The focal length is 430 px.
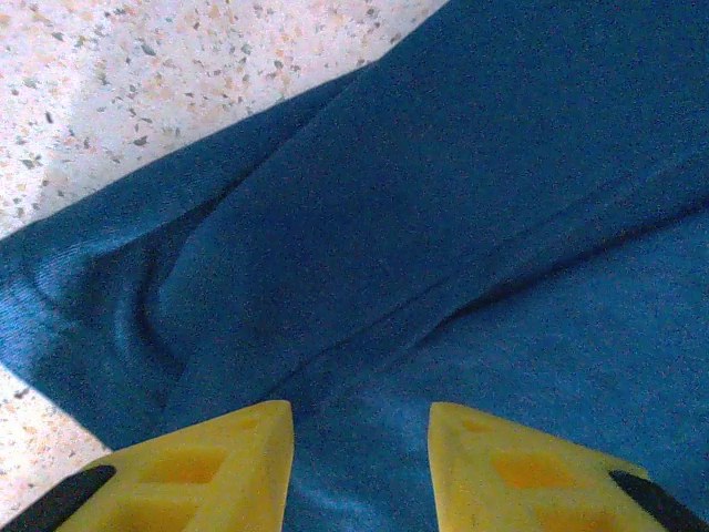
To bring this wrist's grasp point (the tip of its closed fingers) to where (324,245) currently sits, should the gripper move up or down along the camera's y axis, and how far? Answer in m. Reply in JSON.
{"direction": "up", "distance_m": 0.040}

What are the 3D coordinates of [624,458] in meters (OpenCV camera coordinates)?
(0.088, 0.063, 0.139)

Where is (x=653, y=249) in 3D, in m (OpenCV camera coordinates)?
(0.088, -0.005, 0.125)

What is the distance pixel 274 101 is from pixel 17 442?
150mm

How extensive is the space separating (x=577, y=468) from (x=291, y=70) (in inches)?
4.56

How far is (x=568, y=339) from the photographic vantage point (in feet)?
0.43

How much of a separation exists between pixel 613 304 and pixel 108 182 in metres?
0.16

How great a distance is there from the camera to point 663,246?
12.5cm

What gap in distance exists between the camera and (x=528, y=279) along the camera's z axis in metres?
0.13

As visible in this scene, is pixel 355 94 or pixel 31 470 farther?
pixel 31 470

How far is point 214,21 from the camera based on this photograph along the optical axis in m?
0.12

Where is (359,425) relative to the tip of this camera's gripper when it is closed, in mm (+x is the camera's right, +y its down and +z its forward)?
(0, 18, 47)

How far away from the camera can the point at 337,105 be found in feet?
0.39

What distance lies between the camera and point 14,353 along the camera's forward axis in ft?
0.42

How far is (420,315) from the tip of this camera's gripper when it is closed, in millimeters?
46

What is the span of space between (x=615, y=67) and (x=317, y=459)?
146mm

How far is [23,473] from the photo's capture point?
0.507 ft

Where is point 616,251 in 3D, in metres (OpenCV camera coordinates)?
(0.078, -0.004, 0.127)

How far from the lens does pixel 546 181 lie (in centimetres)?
12.2

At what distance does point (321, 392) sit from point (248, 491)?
75 mm

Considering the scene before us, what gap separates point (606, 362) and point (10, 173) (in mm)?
194

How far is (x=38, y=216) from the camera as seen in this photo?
0.443ft

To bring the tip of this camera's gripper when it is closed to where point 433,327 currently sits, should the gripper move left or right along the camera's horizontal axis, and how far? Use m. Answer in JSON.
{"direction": "right", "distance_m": 0.023}

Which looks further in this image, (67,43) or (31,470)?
(31,470)
